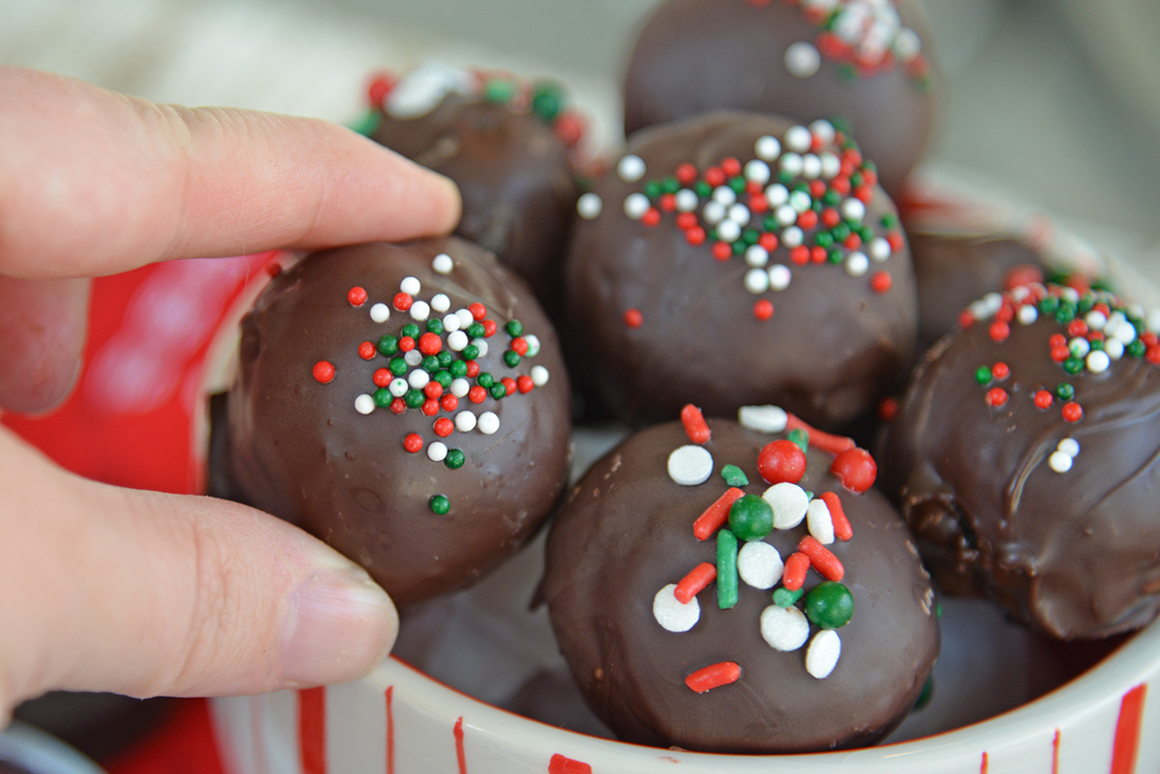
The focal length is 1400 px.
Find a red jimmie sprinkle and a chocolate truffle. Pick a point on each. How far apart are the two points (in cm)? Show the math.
Red jimmie sprinkle: at (820, 436), depth: about 13.2 cm
Chocolate truffle: at (740, 591), depth: about 11.9 cm
Gap in the image plane: about 1.6 cm
Depth gap = 13.2 - 11.9 = 1.3 cm
Distance = sqrt(gap in the image plane^2 + depth gap^2) = sqrt(1.6^2 + 1.3^2) = 2.1 cm
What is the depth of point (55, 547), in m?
0.10
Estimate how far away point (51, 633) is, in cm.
10.0
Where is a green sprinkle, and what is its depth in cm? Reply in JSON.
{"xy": [726, 569], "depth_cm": 11.8}
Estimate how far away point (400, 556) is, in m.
0.12
